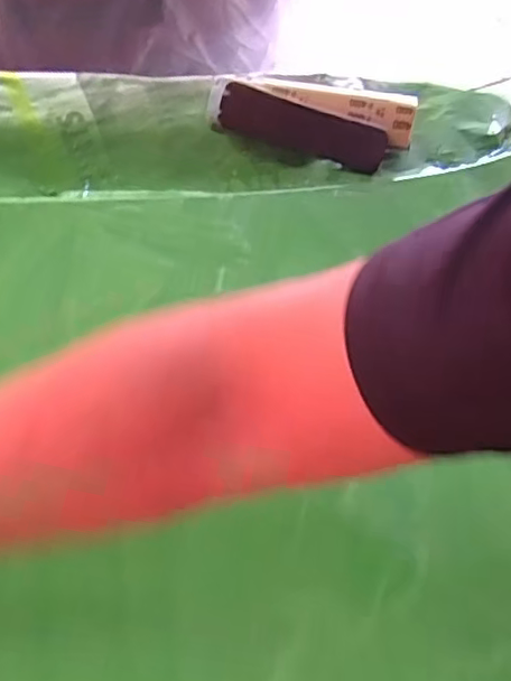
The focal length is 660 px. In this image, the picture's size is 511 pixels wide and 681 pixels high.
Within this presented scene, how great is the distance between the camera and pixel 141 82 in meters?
0.616

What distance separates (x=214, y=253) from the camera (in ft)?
1.612

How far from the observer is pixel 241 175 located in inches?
23.66

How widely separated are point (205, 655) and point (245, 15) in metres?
1.405

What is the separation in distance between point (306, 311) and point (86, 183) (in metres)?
0.396

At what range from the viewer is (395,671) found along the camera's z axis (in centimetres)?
36.4

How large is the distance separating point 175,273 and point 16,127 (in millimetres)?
232

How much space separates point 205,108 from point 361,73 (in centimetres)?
134.2

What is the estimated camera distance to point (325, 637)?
1.197ft

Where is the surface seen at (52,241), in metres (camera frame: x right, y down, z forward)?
(-0.147, -0.072, 0.473)

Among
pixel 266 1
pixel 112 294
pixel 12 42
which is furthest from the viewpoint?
pixel 266 1

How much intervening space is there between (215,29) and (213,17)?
0.034m

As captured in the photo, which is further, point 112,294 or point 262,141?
point 262,141

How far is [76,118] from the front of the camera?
589 millimetres

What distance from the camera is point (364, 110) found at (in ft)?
1.916

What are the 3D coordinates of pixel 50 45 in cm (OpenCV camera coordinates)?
(-42.1, -60.8, 131.0)

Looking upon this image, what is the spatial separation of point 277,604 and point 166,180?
379 mm

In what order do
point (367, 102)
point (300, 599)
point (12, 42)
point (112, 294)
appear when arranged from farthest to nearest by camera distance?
point (12, 42) > point (367, 102) > point (112, 294) > point (300, 599)

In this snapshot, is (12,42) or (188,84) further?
(12,42)

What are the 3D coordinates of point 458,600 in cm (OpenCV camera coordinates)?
(11.5, 14.6, 38.7)

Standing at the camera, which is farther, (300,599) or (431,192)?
(431,192)

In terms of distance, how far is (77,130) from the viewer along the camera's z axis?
23.07 inches

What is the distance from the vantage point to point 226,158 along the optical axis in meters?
0.604
